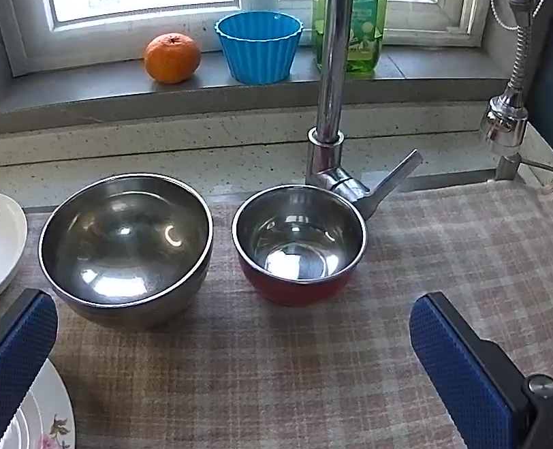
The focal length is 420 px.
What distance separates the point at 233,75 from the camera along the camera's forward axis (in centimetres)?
52.6

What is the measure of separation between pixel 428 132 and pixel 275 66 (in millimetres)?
257

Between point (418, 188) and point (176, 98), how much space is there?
0.331 m

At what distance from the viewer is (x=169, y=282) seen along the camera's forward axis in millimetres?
342

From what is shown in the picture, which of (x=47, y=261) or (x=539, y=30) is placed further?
(x=539, y=30)

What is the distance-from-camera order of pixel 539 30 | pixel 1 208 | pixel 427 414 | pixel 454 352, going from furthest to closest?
1. pixel 539 30
2. pixel 1 208
3. pixel 427 414
4. pixel 454 352

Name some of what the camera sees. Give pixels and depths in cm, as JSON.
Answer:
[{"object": "tap", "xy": [338, 39], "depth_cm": 32.8}, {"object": "small red bowl", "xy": [300, 243], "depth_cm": 38.9}, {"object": "big steel bowl", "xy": [127, 243], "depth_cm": 36.1}, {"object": "flowered plate", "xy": [39, 441], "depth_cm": 24.7}, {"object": "blue cup", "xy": [259, 45], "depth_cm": 46.7}]

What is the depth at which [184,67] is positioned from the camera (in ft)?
1.638

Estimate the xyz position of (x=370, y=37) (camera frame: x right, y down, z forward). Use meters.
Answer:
(0.127, -0.240, 0.502)

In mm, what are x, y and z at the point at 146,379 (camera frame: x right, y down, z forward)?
(-99, 126, 309)

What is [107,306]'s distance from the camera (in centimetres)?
27.1

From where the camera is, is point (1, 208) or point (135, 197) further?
point (1, 208)

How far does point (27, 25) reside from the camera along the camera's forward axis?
50.6 cm

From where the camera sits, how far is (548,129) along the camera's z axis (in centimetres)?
53.2

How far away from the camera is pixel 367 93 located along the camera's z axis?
1.812ft

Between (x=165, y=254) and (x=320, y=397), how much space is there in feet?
0.575

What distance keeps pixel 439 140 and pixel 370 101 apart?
0.411 feet

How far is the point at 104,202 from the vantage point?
14.23 inches
